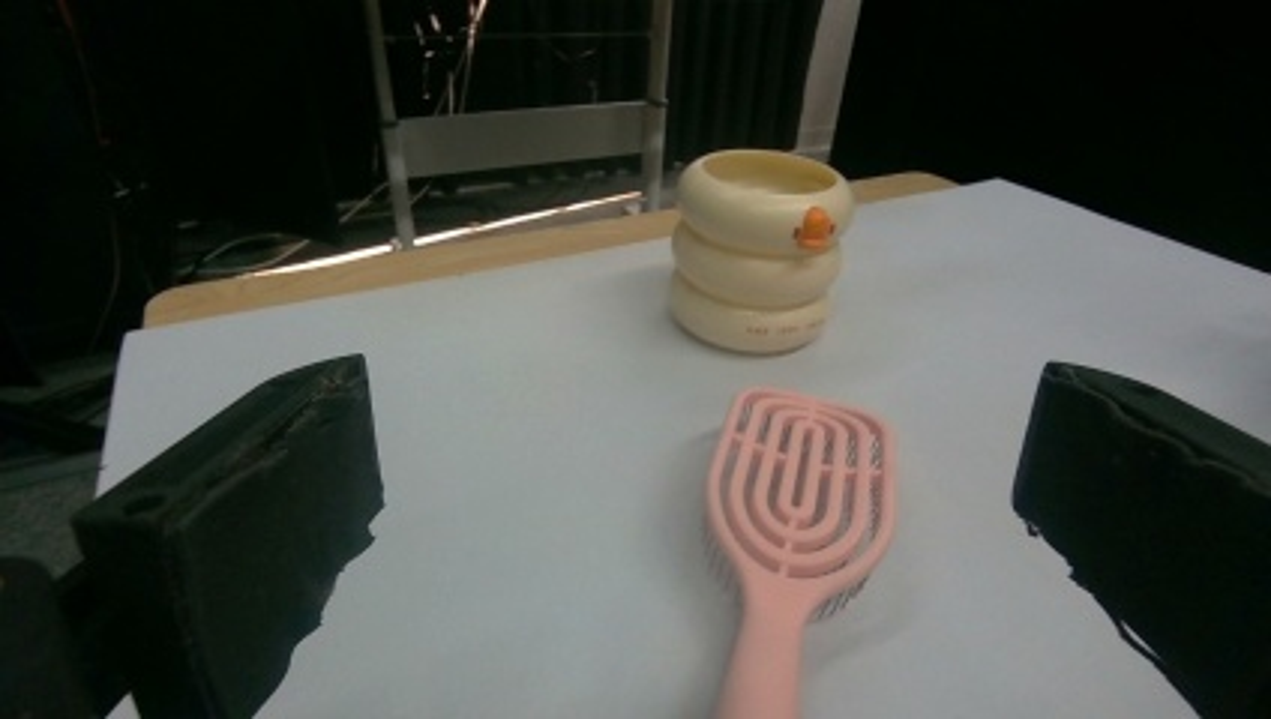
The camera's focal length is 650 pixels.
| the cream ribbed cup_width | 9.8 cm |
| pixel of the pink hairbrush | x=798, y=519 |
